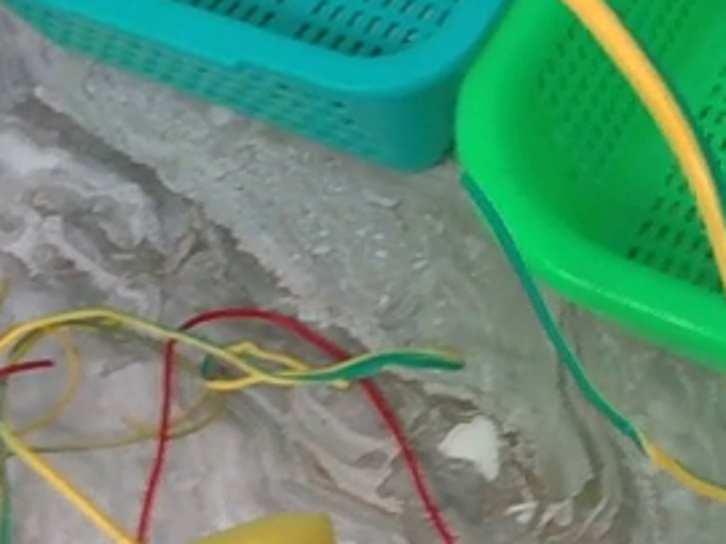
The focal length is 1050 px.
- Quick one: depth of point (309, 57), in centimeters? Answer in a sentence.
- The estimated depth of point (309, 57) from the camera is 30.8 centimeters.
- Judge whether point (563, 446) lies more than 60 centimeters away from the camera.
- no
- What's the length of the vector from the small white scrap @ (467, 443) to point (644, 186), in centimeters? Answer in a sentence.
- Measured point to point, the small white scrap @ (467, 443) and point (644, 186) are 11.5 centimeters apart.
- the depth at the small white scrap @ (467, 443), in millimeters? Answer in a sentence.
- The small white scrap @ (467, 443) lies at roughly 352 millimeters from the camera.
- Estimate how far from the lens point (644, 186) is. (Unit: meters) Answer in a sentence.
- From the viewpoint of this photo, point (644, 186) is 0.378 meters away.
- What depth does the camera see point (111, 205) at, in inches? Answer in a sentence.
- The camera is separated from point (111, 205) by 16.9 inches.
